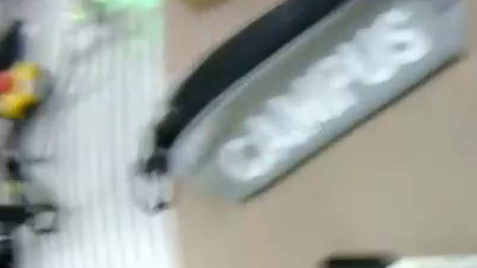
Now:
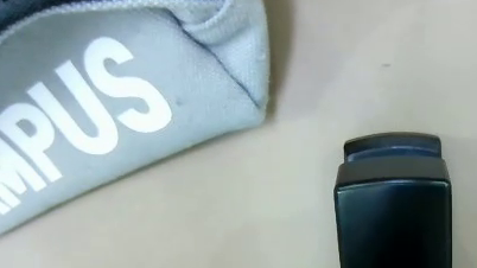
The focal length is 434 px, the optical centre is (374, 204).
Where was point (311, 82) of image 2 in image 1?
out of view
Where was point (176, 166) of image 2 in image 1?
[417, 94]
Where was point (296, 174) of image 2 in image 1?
out of view
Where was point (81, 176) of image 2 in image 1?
[363, 103]
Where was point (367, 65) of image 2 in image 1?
out of view
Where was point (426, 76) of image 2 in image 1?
out of view
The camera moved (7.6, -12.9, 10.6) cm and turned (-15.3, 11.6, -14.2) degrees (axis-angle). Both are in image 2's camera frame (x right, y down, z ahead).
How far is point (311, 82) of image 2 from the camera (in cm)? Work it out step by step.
Same point in image 1: out of view, so can't triangulate
Depth ≈ 14.5 cm
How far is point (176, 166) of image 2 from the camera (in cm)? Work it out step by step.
Same point in image 1: (417, 94)
Lens distortion: too large to triangulate
Depth ≈ 15.2 cm
